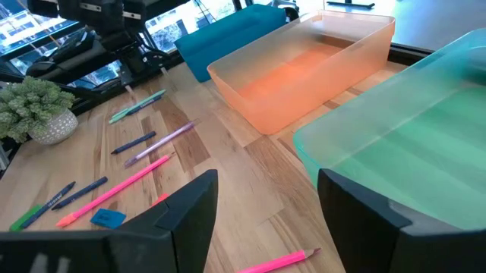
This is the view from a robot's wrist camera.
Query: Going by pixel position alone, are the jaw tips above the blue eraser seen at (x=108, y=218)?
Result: Yes.
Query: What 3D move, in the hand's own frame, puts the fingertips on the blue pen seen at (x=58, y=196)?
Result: 321 mm to the left; 175 mm down; 240 mm forward.
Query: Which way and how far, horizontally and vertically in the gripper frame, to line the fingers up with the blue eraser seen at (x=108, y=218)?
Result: 193 mm to the left; 157 mm down.
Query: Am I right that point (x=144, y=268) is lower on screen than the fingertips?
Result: Yes.
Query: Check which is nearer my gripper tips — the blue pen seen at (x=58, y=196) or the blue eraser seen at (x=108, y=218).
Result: The blue eraser.
